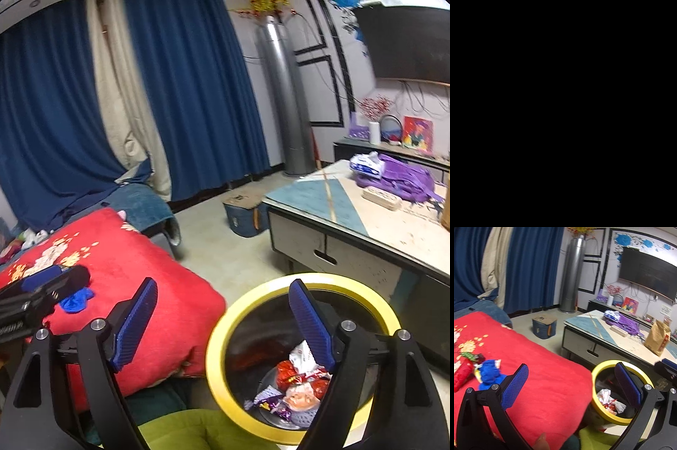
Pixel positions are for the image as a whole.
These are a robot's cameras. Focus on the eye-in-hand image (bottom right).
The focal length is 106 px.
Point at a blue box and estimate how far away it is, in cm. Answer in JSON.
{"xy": [544, 328], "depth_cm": 128.8}
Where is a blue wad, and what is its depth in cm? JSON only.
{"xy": [488, 374], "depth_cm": 13.5}
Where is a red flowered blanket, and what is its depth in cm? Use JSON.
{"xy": [544, 372], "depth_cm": 22.8}
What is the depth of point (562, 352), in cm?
120.0
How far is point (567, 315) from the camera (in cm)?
229.1
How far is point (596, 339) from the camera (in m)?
0.748
